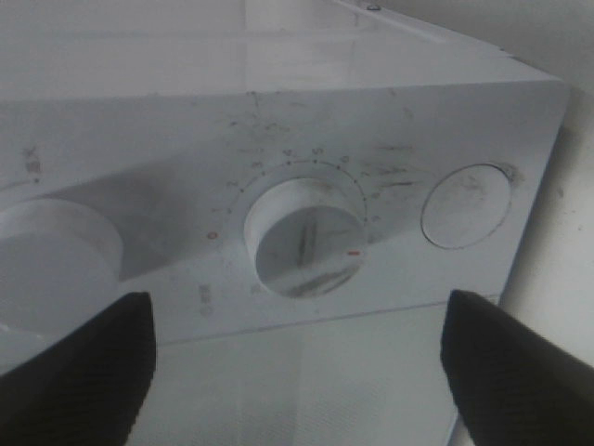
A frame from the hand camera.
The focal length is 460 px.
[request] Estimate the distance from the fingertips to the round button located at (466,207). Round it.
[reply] About 8 cm.
